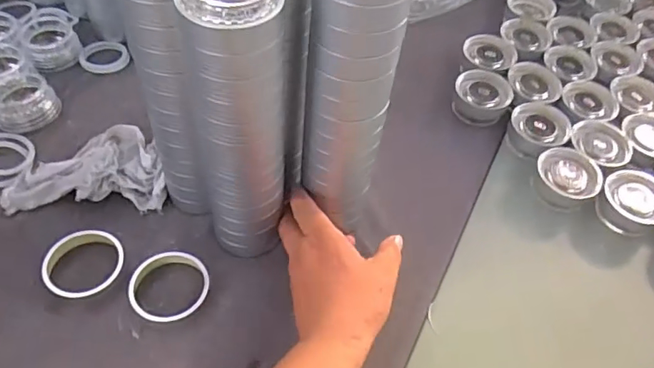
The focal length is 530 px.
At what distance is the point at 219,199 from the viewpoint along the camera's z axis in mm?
452

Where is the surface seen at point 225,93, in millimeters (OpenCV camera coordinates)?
(-68, -60, 357)

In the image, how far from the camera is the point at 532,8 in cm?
70.7

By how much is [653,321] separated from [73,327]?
19.94 inches

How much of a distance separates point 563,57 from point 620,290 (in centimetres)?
29.2

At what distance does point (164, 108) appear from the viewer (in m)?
0.422

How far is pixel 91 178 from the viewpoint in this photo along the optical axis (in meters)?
0.488

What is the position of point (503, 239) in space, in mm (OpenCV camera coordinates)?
(174, 55, 528)

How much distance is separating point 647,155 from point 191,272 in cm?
49.5

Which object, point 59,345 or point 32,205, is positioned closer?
point 59,345

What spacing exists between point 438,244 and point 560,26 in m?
0.362

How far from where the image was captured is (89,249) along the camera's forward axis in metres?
0.480

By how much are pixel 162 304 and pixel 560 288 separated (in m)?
0.365

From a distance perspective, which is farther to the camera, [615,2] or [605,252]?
[615,2]

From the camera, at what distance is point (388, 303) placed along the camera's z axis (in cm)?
40.2

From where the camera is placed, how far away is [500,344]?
0.466 meters

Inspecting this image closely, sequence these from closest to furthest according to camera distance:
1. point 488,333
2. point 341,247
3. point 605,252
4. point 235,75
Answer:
1. point 235,75
2. point 341,247
3. point 488,333
4. point 605,252

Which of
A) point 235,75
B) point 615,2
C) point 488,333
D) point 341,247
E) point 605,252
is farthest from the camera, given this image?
point 615,2

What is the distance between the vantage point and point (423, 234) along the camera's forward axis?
1.705ft

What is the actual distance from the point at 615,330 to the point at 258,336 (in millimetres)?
318

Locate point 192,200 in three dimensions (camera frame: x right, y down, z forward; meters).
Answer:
(-0.126, 0.015, 0.502)

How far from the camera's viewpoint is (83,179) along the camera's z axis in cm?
48.9

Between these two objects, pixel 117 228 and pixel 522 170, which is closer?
pixel 117 228
